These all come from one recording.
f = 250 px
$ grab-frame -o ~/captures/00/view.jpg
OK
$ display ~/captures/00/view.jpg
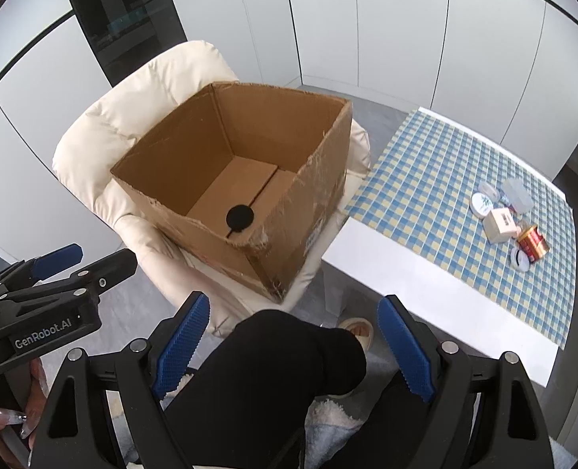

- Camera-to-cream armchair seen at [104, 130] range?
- ~15.5 in.
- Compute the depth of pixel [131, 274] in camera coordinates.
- ~5.5 in.
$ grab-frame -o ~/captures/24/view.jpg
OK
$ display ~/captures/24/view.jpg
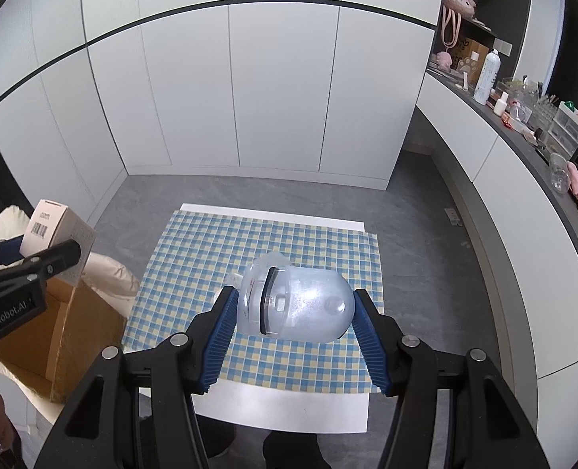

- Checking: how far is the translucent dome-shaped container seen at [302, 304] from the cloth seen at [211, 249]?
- ~21.1 in.
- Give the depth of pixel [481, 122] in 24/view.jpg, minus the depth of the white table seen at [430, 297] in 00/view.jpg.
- 7.4 in.
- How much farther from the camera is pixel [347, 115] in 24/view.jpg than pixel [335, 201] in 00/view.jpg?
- 25.7 in.
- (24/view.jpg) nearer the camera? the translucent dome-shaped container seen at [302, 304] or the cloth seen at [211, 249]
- The translucent dome-shaped container.
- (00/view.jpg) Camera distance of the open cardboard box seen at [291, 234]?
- ~11.6 in.
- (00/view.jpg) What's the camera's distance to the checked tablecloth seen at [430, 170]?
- ~17.5 in.
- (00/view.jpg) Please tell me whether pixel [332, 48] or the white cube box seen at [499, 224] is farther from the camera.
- Pixel [332, 48].
